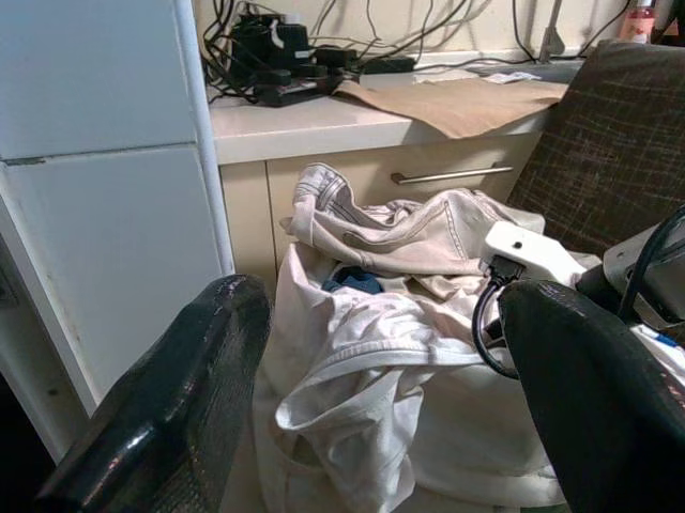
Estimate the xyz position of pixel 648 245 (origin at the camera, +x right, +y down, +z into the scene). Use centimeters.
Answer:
(17.6, -0.8, 25.3)

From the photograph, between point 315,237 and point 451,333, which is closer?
point 451,333

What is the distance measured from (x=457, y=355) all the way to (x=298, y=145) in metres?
0.389

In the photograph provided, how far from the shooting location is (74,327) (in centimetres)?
34.7

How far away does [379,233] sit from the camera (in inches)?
17.99

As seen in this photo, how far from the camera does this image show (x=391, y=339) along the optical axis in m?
0.299

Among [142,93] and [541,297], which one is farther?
[142,93]

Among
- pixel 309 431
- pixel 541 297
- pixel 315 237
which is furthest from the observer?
pixel 315 237

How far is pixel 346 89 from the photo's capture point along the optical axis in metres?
0.782

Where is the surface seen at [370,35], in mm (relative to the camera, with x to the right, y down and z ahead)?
(53, -494, 958)

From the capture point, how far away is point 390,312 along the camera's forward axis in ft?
1.044

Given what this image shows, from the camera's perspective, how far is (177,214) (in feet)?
1.080

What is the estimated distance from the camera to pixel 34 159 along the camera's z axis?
279mm

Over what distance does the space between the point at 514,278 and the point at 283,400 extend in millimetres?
195

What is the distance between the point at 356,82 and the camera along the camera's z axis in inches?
33.20

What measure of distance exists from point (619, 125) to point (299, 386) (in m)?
0.549

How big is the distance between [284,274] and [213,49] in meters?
0.661

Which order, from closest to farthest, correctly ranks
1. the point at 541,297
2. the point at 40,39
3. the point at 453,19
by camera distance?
the point at 541,297 < the point at 40,39 < the point at 453,19

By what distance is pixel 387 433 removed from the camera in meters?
0.317

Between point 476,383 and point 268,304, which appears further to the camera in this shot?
point 476,383

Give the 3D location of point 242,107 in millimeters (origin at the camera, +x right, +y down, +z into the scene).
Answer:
(-174, -251, 720)

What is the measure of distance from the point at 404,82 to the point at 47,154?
0.714m

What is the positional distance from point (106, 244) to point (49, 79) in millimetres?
116
